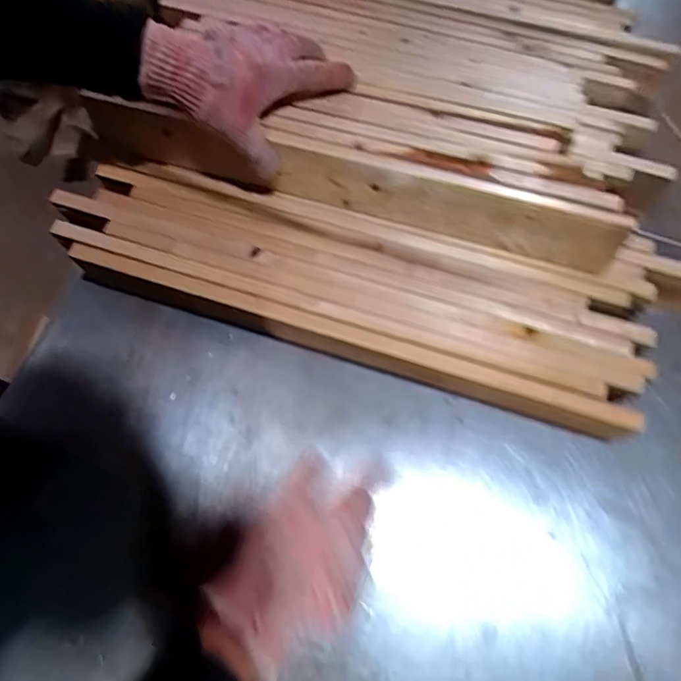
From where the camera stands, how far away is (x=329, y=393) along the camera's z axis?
49.0 cm

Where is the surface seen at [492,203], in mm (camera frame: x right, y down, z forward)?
(129, -116, 434)

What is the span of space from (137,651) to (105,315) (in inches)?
12.15

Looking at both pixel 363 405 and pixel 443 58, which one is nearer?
pixel 363 405

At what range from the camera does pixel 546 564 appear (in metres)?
0.427

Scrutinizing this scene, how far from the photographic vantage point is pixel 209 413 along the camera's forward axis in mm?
479

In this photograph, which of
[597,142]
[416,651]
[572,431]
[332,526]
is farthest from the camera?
[597,142]

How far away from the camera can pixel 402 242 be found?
48.0cm

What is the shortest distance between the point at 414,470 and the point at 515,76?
43.7 centimetres

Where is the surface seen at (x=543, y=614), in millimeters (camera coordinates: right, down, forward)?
(163, 220, 412)

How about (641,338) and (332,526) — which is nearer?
(332,526)

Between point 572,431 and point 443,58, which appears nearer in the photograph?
point 572,431

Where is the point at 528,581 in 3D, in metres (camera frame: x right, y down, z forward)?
(0.155, 0.199, 0.422)

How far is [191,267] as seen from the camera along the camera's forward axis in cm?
47.3

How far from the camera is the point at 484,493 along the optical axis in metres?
0.448

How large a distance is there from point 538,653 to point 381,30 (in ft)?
2.120

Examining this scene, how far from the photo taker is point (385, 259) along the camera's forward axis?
47.2cm

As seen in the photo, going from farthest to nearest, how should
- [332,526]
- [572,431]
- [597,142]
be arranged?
[597,142], [572,431], [332,526]

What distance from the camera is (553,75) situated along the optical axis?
0.542m

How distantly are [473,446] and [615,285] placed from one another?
0.190m

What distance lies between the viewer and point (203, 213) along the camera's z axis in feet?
1.639

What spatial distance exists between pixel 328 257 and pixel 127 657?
1.210ft

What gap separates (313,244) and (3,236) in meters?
1.614
